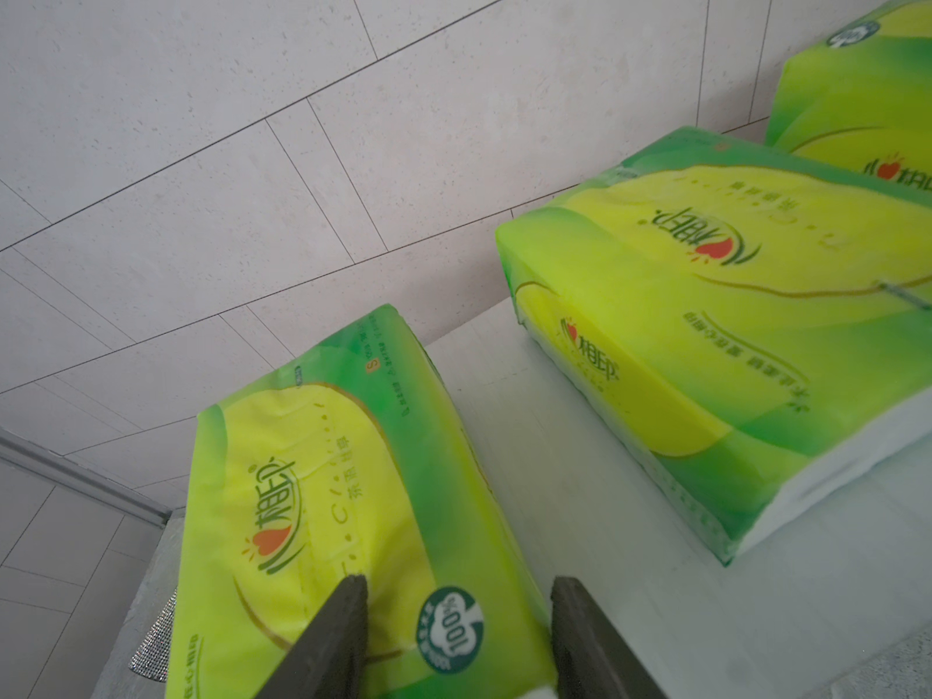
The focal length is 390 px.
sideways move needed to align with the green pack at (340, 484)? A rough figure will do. left: 0.04 m
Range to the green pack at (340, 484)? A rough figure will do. 0.12 m
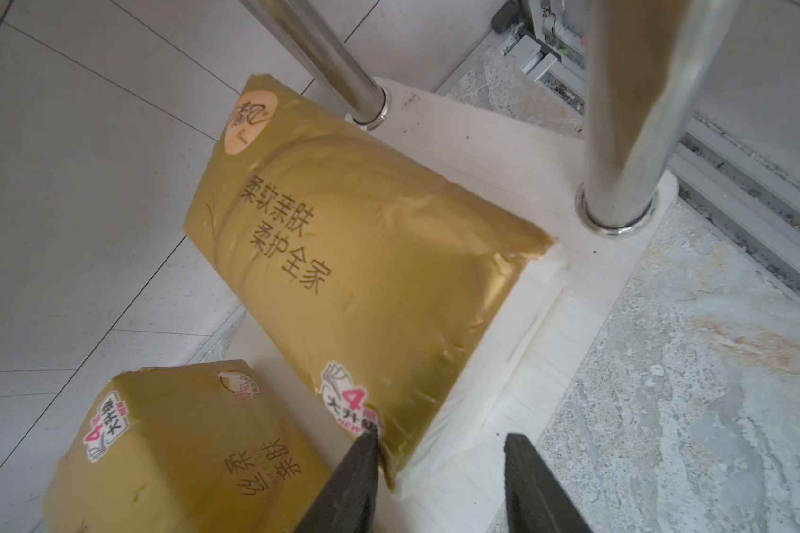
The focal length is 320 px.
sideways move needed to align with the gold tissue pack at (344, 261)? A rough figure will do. left: 0.03 m
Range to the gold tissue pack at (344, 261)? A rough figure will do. 0.10 m
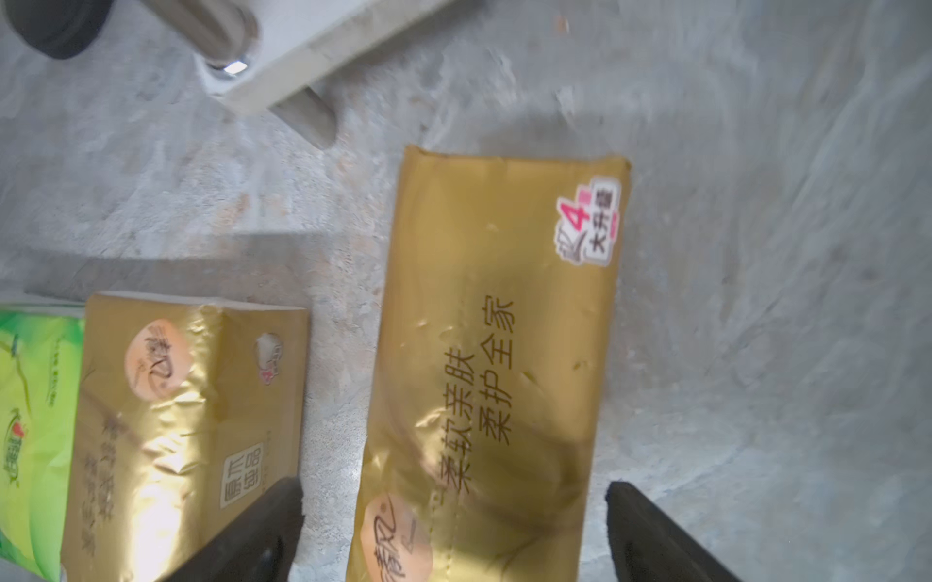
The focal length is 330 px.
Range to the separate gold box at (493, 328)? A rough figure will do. 0.10 m
